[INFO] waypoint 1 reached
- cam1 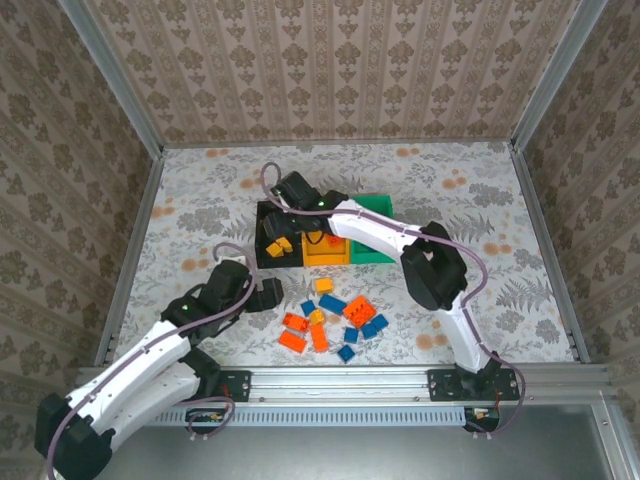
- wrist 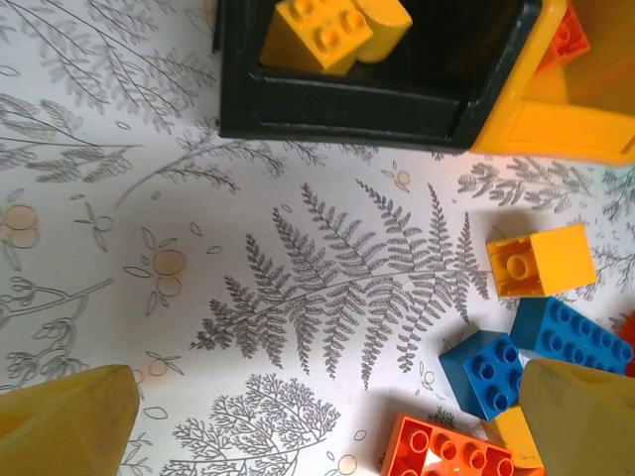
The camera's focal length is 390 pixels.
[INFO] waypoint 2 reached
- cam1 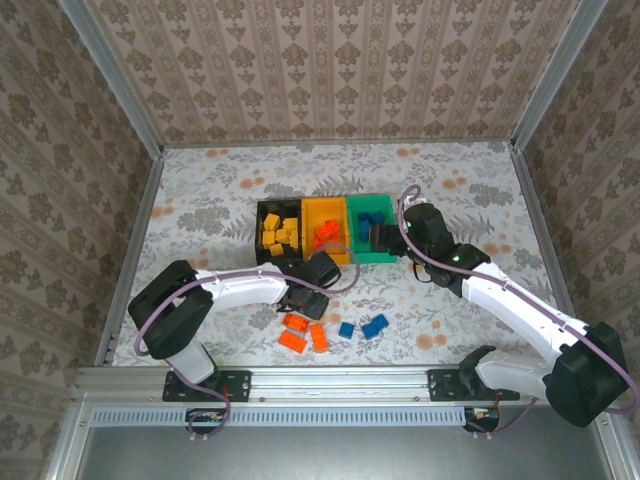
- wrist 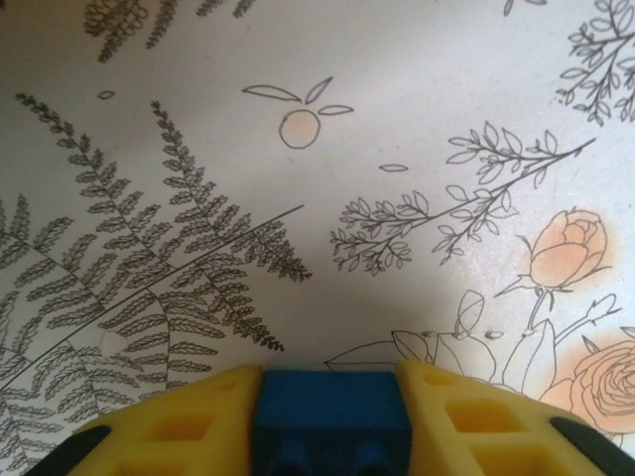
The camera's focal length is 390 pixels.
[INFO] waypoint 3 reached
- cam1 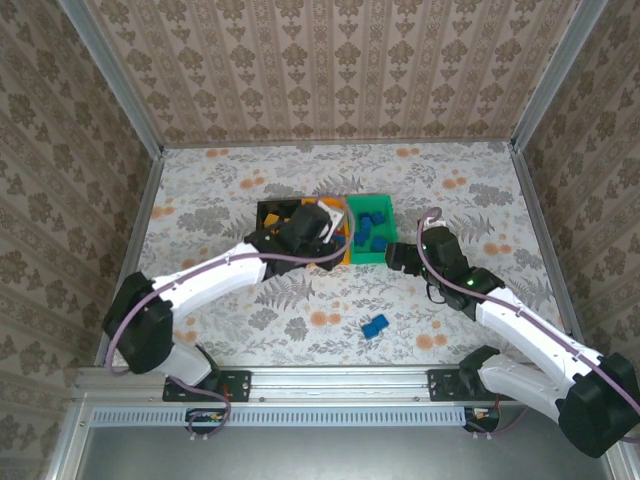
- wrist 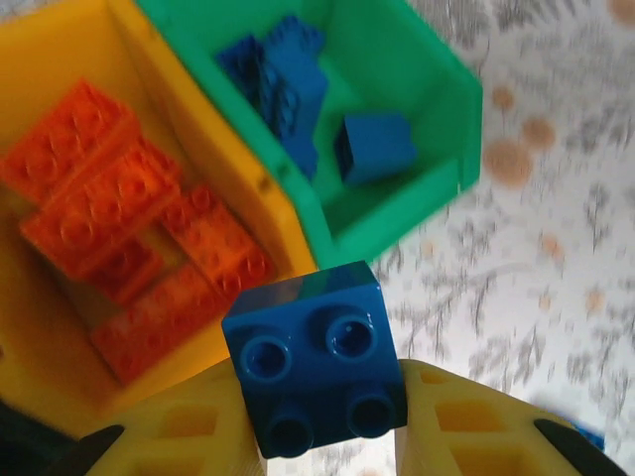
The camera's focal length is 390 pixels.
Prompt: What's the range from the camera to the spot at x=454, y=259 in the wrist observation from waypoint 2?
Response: 8.7 cm

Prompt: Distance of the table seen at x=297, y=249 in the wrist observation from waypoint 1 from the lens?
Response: 18.4 cm

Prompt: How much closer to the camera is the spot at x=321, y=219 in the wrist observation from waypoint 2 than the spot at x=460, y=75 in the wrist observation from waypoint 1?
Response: 9.4 cm

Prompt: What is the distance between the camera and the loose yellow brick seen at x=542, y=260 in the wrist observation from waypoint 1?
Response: 19.1 cm

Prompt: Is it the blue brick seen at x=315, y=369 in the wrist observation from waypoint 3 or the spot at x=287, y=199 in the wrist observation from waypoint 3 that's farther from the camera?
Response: the spot at x=287, y=199 in the wrist observation from waypoint 3

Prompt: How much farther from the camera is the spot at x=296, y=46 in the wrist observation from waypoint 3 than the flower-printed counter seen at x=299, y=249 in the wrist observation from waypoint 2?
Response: 11.2 cm

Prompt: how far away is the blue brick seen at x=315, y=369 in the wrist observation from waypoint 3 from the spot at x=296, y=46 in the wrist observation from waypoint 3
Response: 17.7 cm

